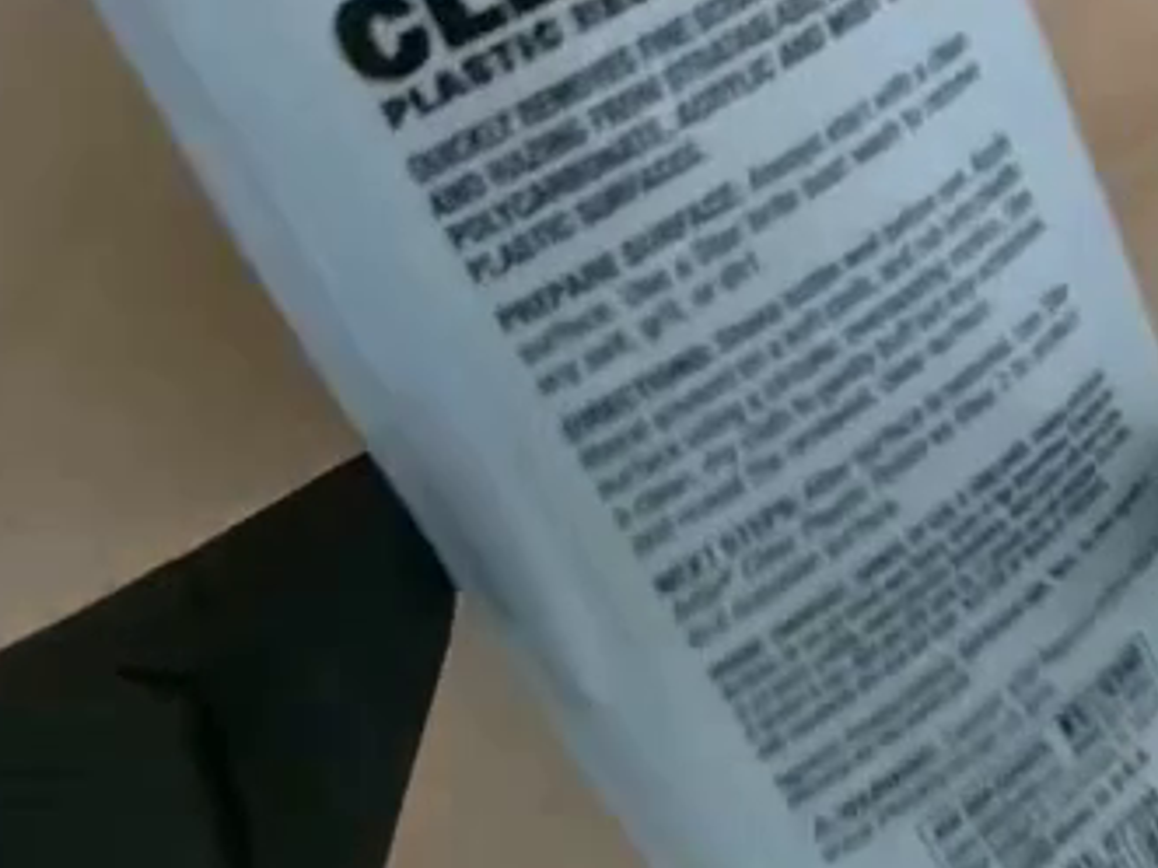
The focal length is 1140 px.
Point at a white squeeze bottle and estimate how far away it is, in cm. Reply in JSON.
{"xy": [701, 306], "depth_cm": 8.1}
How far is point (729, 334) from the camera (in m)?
0.082
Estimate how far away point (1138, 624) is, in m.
0.104
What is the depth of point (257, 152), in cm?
7.3
